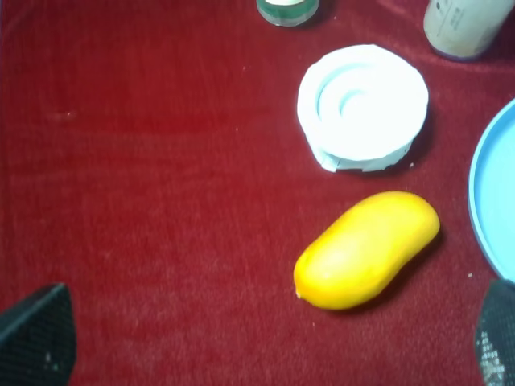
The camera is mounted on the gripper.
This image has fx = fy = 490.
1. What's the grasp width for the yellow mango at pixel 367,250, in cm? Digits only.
5.9
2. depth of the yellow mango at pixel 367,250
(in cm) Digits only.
34.5
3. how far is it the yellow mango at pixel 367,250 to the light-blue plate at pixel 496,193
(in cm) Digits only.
13.4
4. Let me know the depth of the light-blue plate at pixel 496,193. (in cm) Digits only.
39.9
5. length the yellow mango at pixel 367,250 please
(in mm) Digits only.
114
